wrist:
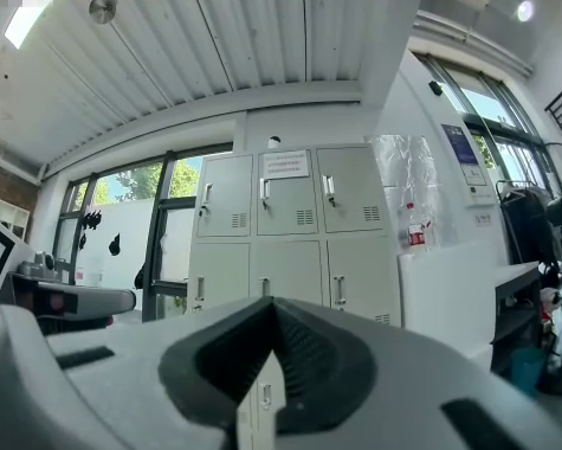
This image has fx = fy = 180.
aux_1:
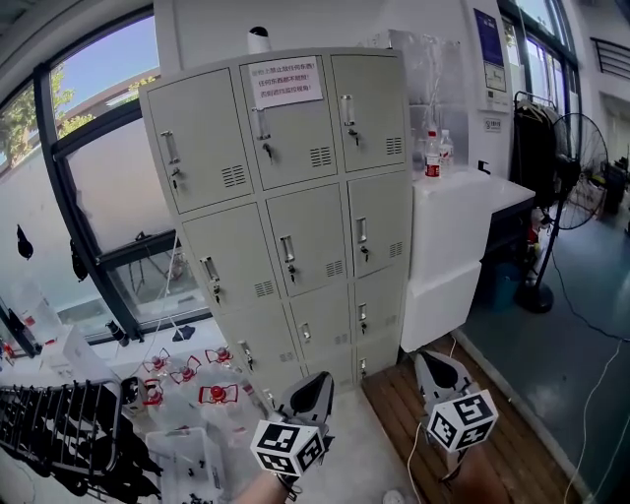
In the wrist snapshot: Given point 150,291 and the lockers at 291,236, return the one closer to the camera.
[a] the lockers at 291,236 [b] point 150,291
a
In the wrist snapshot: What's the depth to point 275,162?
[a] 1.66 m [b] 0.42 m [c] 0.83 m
c
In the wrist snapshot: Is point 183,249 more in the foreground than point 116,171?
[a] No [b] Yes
b
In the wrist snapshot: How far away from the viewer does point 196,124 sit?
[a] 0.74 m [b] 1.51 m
b
